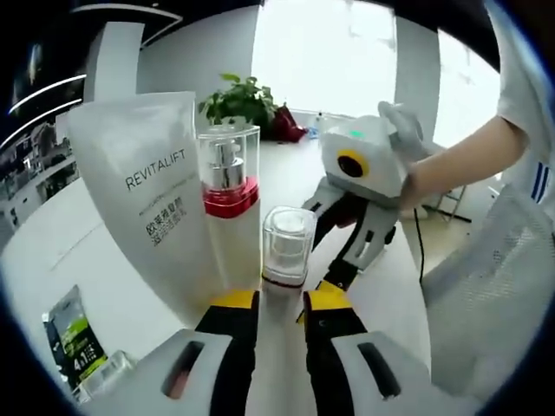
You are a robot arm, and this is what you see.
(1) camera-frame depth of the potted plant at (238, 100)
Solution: 68.6 centimetres
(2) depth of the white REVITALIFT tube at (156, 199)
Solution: 5.5 centimetres
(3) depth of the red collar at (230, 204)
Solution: 10.3 centimetres
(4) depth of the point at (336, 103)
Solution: 190.7 centimetres
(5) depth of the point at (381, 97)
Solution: 169.4 centimetres
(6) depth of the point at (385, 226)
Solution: 14.1 centimetres
